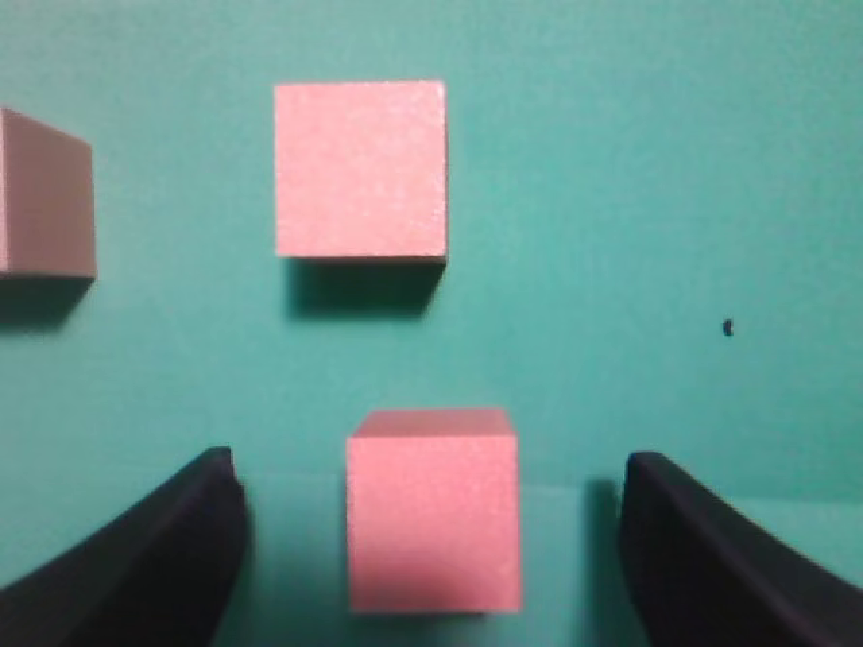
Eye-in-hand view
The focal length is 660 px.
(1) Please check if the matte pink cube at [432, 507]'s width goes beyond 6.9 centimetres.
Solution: No.
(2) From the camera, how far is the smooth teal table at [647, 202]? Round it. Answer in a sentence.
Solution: The range from the camera to the smooth teal table at [647, 202] is 14 centimetres.
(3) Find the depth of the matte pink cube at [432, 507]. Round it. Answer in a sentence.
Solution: The depth of the matte pink cube at [432, 507] is 12 centimetres.
